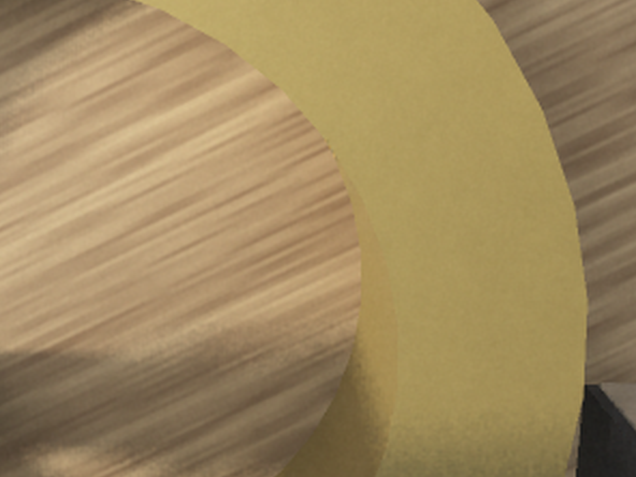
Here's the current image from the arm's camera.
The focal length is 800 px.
How far would I have to move to get from pixel (13,198) to pixel (123,359) in a straight line, in millimeters? Answer in JSON. -> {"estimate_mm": 25}
How far off is pixel (127,473) from pixel (41,54), in millimeters? Answer in JSON. -> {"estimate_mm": 56}
Pixel (600,110) and pixel (273,121): distance, in millimeters? Answer in JSON. -> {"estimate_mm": 41}
Let me know whether pixel (273,121) is farther from the camera than 200 mm. Answer in JSON. -> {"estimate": false}
